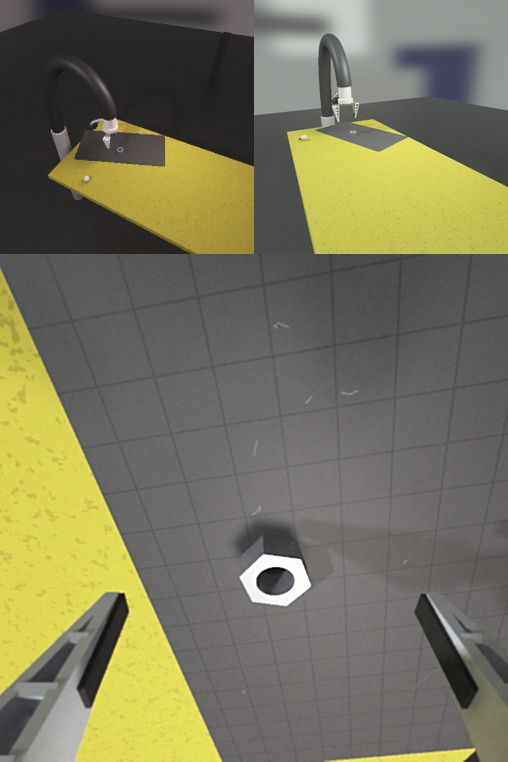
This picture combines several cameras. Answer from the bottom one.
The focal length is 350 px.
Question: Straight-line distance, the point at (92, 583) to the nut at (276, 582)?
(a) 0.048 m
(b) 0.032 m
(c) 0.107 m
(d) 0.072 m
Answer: (c) 0.107 m

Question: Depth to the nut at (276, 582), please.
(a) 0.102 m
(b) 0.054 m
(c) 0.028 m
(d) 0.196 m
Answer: (d) 0.196 m

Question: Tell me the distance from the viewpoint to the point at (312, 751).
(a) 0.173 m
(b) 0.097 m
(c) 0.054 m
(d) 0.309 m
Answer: (d) 0.309 m

